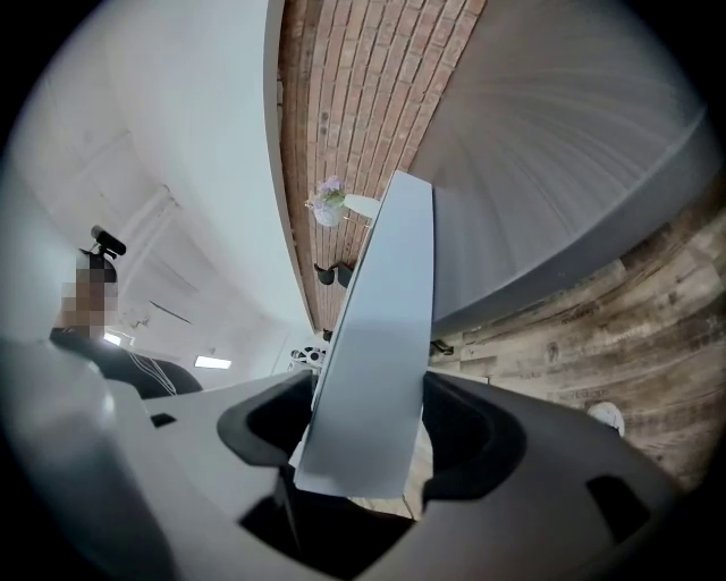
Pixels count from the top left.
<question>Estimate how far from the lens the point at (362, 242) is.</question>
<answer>about 122.8 cm</answer>
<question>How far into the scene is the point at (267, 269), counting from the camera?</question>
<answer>about 176.1 cm</answer>
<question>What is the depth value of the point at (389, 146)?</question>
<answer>about 63.1 cm</answer>
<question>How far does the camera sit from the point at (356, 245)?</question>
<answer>about 127.6 cm</answer>
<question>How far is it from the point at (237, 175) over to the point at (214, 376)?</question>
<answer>about 444.7 cm</answer>
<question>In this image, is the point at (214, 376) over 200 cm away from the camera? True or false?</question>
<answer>true</answer>
